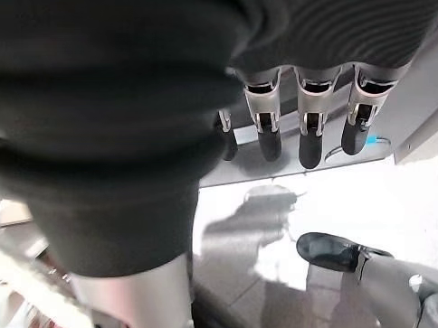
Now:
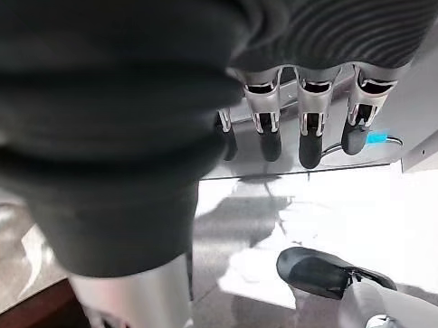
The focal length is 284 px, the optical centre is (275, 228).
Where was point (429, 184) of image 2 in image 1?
[420, 173]
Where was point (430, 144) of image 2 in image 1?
[415, 138]
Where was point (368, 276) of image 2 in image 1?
[372, 252]
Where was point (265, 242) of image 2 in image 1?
[286, 231]
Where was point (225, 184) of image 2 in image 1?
[250, 185]
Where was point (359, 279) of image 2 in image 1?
[368, 254]
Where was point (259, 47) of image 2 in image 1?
on the gripper
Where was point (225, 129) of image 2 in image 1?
on the gripper
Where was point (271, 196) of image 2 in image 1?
[288, 192]
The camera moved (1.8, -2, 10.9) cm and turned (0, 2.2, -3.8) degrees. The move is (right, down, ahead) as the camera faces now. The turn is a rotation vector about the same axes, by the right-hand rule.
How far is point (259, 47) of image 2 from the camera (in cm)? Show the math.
In image 1: it moves with the camera, so can't triangulate
Depth ≈ 6.6 cm
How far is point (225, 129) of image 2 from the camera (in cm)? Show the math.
In image 1: it moves with the camera, so can't triangulate
Depth ≈ 19.4 cm
